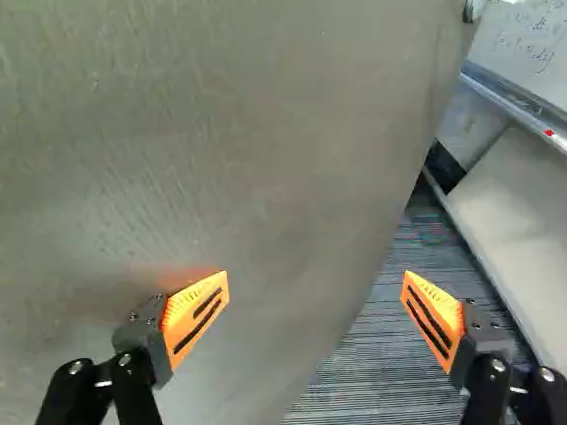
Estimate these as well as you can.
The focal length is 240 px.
Question: Pick the nearer of the pale panel at (527, 215) and the whiteboard at (553, 34).
Answer: the whiteboard

Question: What is the distance between the camera and the tray at (564, 143), in cm?
Answer: 59.1 cm

Question: For the spot at (530, 8) and the spot at (118, 385), whose distance to the camera is larger?
Answer: the spot at (530, 8)

Question: Estimate the distance from the camera to the spot at (334, 371). Answer in cm.
Answer: 81.6 cm

Question: How far into the scene is the spot at (531, 204), counting from the camera, in cm?
Answer: 86.6 cm

